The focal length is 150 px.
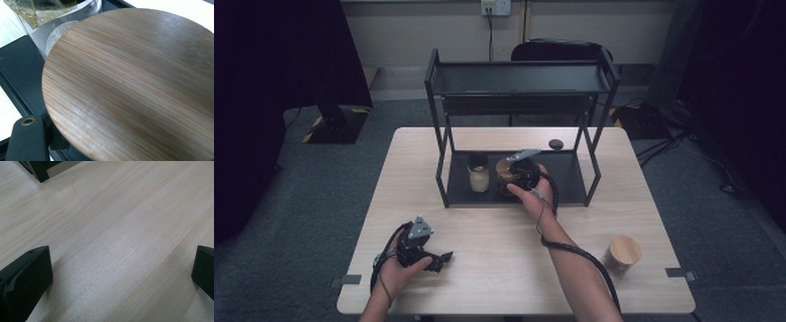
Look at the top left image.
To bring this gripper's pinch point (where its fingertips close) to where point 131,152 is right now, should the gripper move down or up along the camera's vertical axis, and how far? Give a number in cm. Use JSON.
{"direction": "down", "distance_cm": 1.9}

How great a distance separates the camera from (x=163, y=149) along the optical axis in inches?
2.01

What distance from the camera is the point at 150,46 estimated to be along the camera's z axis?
0.243ft

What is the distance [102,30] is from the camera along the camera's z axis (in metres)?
0.082

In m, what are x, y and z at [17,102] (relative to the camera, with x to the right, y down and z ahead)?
(-0.083, 0.020, 0.140)

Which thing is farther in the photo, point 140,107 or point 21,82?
point 21,82

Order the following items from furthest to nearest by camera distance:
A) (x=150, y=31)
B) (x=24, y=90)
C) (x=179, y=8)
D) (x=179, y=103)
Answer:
1. (x=179, y=8)
2. (x=24, y=90)
3. (x=150, y=31)
4. (x=179, y=103)

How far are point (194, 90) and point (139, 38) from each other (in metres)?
0.037

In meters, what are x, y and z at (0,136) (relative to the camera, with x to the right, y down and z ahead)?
(-0.098, 0.052, 0.141)

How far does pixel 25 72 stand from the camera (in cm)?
16.6

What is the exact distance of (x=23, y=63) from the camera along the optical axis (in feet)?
0.565

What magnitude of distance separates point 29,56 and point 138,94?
6.29 inches

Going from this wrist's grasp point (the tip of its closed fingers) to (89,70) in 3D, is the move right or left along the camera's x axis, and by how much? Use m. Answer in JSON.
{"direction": "left", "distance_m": 0.025}

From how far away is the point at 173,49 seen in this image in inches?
2.82

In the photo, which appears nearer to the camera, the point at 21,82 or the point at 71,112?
the point at 71,112

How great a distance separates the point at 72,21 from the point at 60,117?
5.3 centimetres

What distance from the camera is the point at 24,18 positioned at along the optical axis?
81 millimetres

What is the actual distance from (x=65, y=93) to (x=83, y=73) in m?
0.012

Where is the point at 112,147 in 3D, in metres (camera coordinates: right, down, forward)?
(0.002, 0.025, 0.053)

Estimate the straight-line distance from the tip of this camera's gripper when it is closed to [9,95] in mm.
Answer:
114

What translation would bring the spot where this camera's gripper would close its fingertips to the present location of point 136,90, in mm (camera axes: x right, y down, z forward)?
(-4, -2, -49)

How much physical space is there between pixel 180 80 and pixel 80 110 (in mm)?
46

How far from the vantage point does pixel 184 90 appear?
61mm

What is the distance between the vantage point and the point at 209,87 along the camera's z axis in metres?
0.060

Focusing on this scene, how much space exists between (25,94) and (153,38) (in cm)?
13.5

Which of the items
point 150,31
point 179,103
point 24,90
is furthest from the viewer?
point 24,90

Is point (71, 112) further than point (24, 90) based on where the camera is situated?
No
